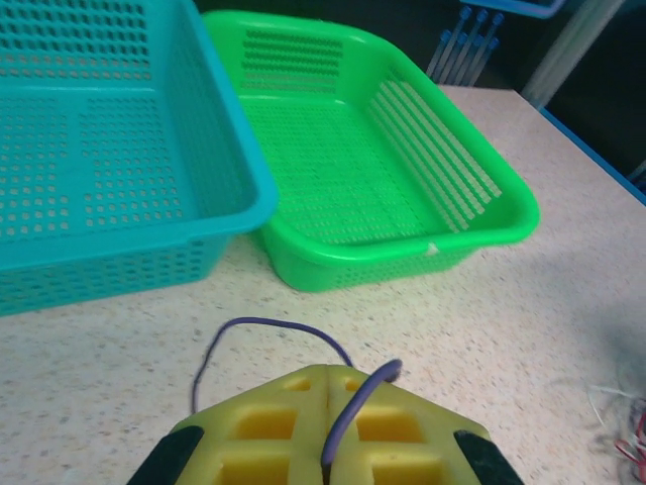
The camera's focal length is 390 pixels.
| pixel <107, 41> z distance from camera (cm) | 41.8 |
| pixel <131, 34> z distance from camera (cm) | 42.8 |
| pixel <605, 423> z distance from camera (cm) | 33.5 |
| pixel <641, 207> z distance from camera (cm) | 61.8 |
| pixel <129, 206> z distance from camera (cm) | 34.6 |
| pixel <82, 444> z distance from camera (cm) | 23.0 |
